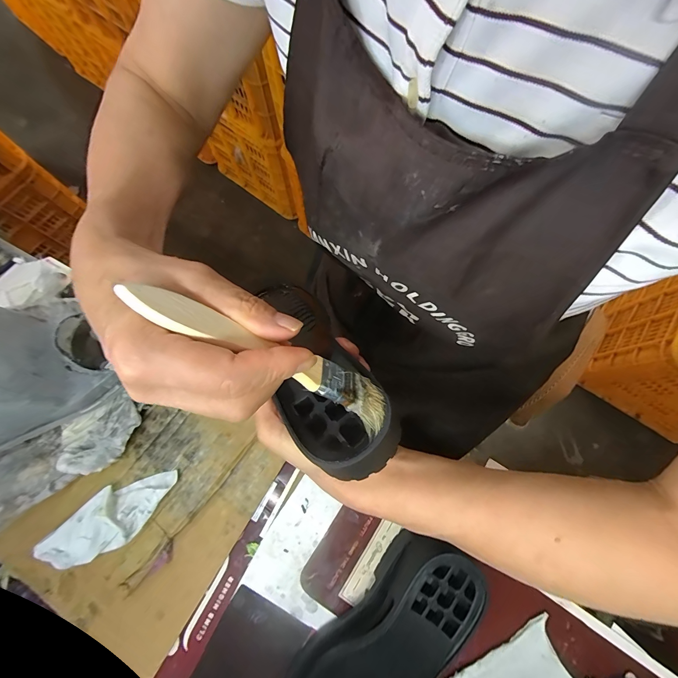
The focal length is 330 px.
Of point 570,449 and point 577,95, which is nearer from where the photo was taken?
point 577,95

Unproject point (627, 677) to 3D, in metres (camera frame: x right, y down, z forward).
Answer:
(0.291, 0.341, 0.330)

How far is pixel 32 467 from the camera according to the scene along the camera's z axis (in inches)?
14.25

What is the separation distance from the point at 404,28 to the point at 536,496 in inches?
10.00

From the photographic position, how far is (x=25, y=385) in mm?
291

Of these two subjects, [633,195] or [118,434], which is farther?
[118,434]

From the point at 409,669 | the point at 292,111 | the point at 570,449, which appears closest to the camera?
the point at 292,111

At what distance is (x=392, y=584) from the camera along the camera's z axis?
32.0 cm

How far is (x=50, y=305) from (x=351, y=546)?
1.453 feet

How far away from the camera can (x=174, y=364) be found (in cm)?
13.8

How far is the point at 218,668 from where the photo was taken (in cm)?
33.2

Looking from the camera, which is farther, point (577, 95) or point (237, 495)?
point (237, 495)

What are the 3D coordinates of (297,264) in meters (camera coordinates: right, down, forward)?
(-0.163, -0.295, 1.294)

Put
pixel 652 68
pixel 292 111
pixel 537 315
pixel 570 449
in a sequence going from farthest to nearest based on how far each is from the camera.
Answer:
pixel 570 449, pixel 292 111, pixel 537 315, pixel 652 68

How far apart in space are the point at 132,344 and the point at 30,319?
11.57 inches

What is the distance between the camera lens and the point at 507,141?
5.74 inches

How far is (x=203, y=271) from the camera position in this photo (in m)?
0.164

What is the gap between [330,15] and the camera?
0.164 metres

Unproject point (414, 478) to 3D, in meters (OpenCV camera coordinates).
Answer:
(0.052, 0.096, 0.225)

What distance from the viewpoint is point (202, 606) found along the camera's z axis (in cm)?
33.9

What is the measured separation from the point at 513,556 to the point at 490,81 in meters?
0.242

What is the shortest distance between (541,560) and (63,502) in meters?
0.456
